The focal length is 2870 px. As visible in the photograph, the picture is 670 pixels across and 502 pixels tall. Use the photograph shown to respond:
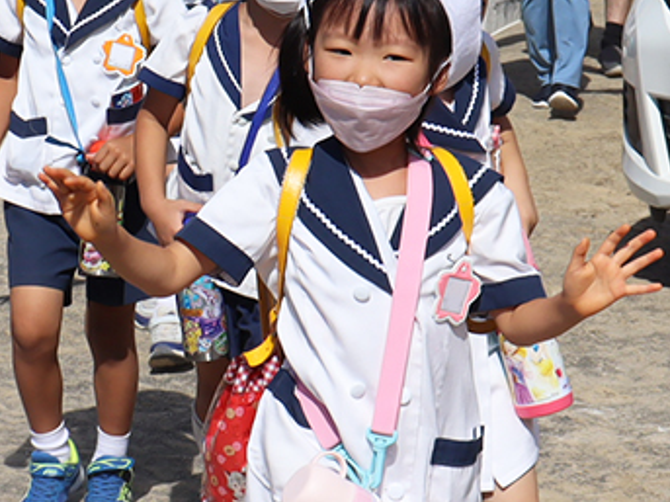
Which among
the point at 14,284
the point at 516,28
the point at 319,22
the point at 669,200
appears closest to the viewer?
the point at 319,22

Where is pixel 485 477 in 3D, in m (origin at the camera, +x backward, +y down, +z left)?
(-5.46, 0.43, -0.29)

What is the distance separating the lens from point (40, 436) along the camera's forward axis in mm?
7282

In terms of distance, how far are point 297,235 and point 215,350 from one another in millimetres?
2303

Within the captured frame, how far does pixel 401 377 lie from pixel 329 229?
29 cm

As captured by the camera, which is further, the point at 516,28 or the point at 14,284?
the point at 516,28

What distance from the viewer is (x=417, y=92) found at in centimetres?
458

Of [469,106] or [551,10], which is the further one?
[551,10]

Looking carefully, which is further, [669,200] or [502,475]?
[669,200]

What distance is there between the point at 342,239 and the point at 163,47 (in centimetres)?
213

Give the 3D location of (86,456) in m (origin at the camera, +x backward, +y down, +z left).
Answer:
(-8.04, 0.57, 0.69)

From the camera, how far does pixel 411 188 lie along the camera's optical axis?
4.72 meters

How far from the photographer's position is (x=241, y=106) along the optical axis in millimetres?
6317

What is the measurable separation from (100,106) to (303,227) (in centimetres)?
237

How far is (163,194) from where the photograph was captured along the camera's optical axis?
20.9 feet

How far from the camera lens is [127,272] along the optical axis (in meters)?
4.59

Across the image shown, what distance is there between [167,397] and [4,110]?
1888mm

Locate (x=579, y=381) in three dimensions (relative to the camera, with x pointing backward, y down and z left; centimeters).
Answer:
(-893, 41, -76)

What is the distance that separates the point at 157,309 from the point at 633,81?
2.01m

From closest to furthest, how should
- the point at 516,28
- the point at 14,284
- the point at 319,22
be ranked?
the point at 319,22 → the point at 14,284 → the point at 516,28

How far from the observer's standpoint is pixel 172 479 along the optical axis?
787 cm

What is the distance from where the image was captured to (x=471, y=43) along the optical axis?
4.76 m

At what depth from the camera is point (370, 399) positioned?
15.0 ft
